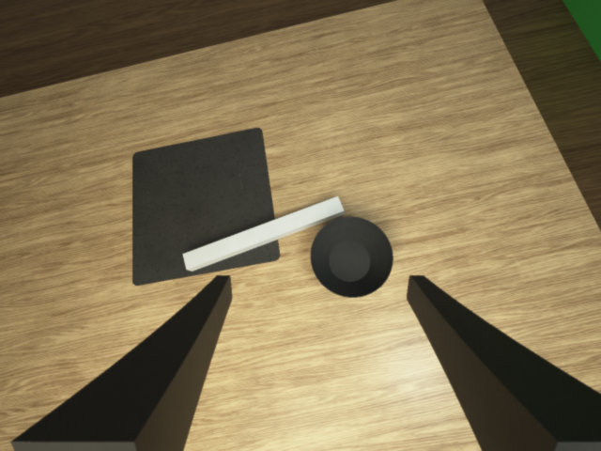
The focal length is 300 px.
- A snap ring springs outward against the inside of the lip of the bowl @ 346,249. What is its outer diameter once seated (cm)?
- Approx. 13 cm
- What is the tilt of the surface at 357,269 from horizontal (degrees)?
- Approx. 0°
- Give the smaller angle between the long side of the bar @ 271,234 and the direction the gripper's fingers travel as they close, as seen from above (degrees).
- Approx. 20°
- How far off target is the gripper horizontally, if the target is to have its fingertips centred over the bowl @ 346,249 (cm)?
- Approx. 8 cm
